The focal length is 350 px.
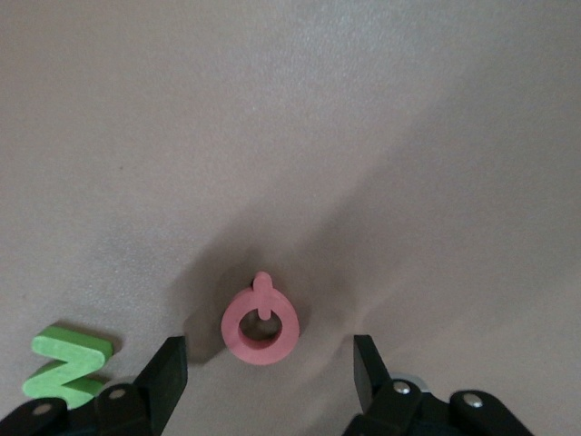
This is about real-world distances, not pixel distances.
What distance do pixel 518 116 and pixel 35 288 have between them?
216 millimetres

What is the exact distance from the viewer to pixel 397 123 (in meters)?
0.142

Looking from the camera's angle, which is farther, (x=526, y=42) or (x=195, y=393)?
(x=195, y=393)

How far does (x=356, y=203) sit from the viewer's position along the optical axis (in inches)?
5.76

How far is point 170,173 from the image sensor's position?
0.471 feet

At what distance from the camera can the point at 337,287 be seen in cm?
15.2

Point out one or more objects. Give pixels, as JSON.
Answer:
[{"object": "pink ring-shaped letter", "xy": [260, 328]}]

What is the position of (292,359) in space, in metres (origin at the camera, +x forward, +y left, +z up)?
(0.156, 0.000, -0.062)

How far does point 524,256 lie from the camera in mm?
150

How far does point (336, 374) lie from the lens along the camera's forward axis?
15.7 centimetres

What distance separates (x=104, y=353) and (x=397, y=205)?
13.8cm

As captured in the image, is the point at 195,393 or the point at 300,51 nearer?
the point at 300,51

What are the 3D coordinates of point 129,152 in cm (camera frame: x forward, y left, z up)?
(14.2, 6.6, 2.7)

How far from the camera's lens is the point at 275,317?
0.503 ft

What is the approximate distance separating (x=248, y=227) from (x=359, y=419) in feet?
0.274

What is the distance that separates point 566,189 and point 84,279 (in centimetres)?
20.8

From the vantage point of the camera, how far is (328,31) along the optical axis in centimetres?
13.6
